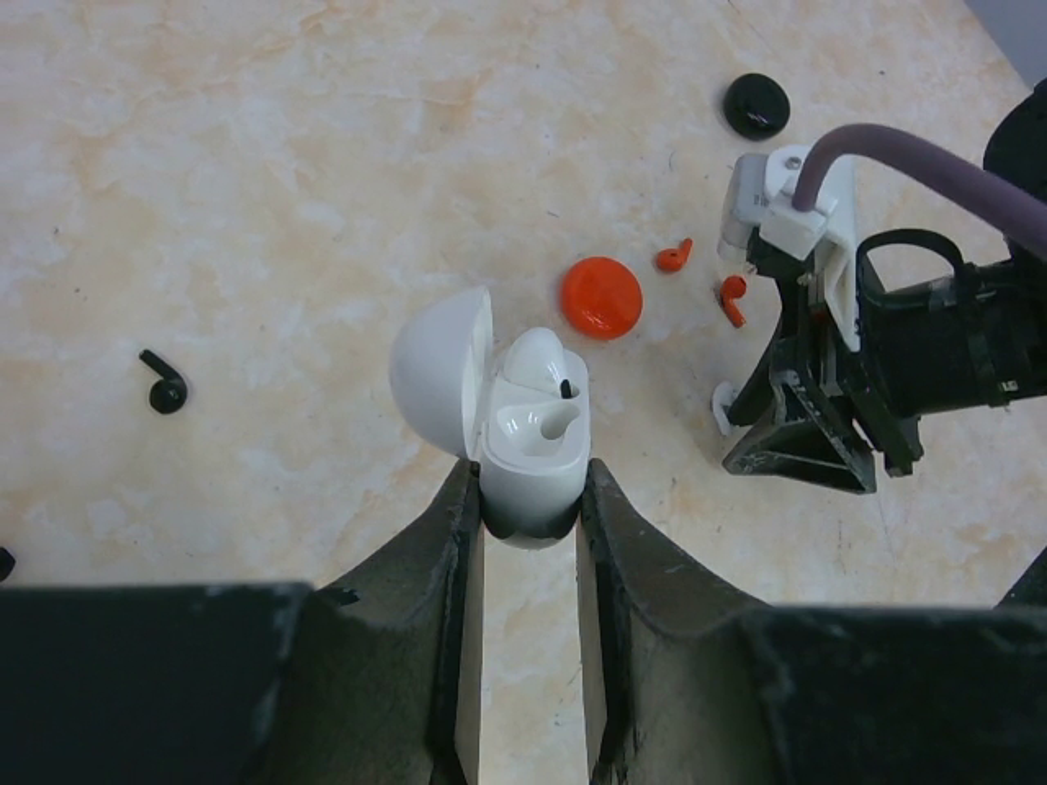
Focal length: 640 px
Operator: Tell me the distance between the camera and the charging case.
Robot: 122 mm
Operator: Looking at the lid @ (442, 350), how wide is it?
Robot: 18 mm
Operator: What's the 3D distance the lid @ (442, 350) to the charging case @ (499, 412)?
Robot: 16 mm
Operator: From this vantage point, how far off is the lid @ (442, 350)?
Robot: 119 mm
